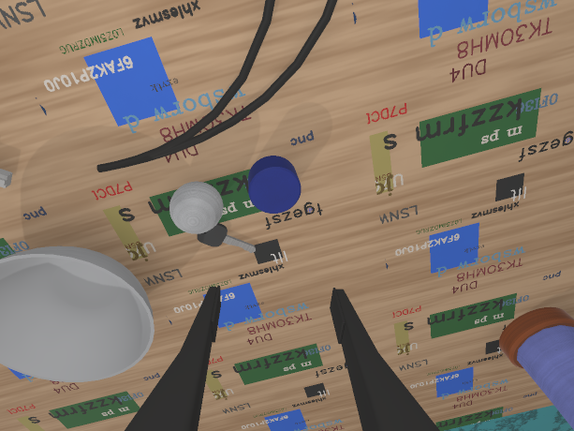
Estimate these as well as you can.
For the TCP to aim directly at the bowl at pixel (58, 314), the required in-plane correction is 0.21 metres to the left and 0.14 metres down.
For the TCP to aim directly at pixel (169, 57), the required in-plane correction is 0.07 metres to the left and 0.10 metres up.
The side-to-side move that centers the gripper on the key is 0.05 metres to the left.
The straight-line distance between the gripper tips and the cylinder is 0.11 metres.
Relative to the end effector, the ball falls on the left.
The ball sits 0.23 metres from the camera.
